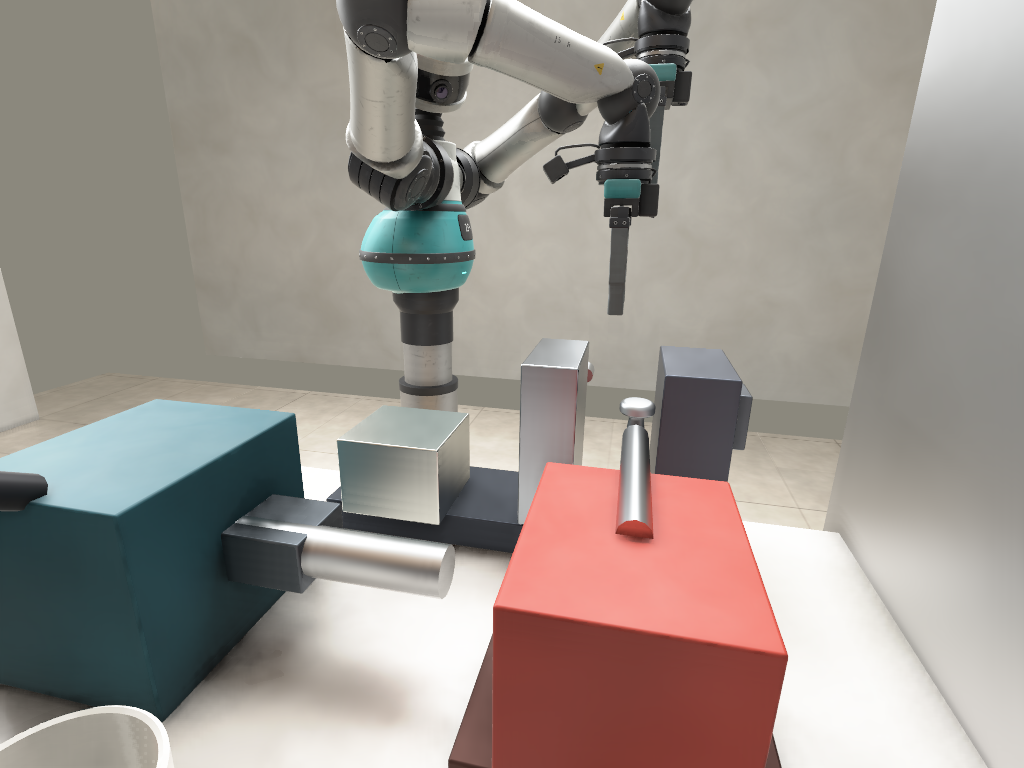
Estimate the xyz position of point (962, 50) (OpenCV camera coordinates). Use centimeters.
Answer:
(34.4, -25.5, 41.4)

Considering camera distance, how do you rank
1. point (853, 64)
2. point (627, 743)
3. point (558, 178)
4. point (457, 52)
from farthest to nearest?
1. point (853, 64)
2. point (558, 178)
3. point (457, 52)
4. point (627, 743)

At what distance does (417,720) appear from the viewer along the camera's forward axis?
0.349 m

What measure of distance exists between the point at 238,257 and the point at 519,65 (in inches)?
176.84

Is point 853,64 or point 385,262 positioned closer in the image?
point 385,262

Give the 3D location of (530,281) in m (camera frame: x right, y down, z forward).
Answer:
(0.134, -0.743, 3.921)

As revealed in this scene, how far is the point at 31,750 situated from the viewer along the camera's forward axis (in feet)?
0.781

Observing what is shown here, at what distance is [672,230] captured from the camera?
361.5cm

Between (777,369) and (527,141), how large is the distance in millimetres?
3302

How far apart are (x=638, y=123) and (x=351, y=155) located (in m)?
0.415

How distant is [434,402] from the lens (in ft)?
3.460

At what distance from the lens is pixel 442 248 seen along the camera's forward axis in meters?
0.930

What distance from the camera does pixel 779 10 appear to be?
3147mm

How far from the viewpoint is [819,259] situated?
3.474 m

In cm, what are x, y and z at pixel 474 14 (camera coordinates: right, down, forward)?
(-3.5, -34.2, 50.1)

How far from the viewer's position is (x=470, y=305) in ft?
13.359

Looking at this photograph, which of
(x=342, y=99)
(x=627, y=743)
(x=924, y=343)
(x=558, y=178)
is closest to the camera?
(x=627, y=743)

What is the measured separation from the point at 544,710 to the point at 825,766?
8.14 inches

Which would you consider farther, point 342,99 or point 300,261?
point 300,261

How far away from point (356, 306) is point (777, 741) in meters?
4.263

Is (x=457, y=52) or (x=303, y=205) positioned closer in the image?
(x=457, y=52)

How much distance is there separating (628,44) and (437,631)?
771mm

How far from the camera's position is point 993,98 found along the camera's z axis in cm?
37.2
